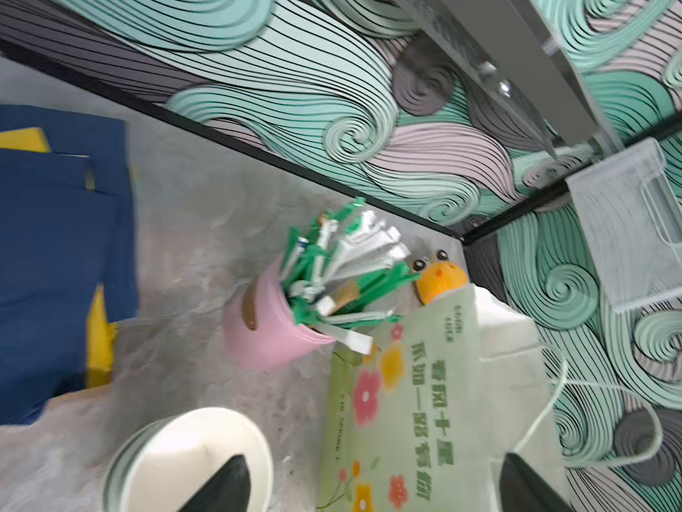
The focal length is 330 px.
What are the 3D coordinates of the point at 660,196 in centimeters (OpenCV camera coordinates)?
(57.9, -10.1, 54.6)

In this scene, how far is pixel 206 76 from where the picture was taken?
497 mm

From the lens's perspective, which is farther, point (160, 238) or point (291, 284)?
point (160, 238)

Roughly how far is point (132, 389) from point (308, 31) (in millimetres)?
445

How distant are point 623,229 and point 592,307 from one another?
172 millimetres

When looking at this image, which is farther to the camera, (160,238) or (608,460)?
(608,460)

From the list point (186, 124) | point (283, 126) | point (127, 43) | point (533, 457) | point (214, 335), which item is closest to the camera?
point (533, 457)

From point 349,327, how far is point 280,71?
1.187ft

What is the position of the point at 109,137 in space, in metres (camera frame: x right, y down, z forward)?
(-0.223, -0.107, 0.357)

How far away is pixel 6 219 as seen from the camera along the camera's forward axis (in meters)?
0.307

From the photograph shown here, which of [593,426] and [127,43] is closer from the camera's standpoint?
[127,43]

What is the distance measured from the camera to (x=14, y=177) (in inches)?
12.46

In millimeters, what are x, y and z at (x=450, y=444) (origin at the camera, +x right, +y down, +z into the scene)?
(96, 154, 271)

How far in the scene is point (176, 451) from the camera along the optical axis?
0.278m

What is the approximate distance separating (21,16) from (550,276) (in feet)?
3.121

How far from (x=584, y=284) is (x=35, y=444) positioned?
88.7 centimetres

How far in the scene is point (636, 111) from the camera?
587 millimetres

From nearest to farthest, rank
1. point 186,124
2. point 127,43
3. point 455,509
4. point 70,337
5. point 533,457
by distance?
point 455,509, point 533,457, point 70,337, point 127,43, point 186,124

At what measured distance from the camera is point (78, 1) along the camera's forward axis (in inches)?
16.30

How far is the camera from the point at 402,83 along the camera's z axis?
1.737 ft

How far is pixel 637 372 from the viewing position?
1.886 feet

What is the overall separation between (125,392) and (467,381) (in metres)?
0.333

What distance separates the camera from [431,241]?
794 mm
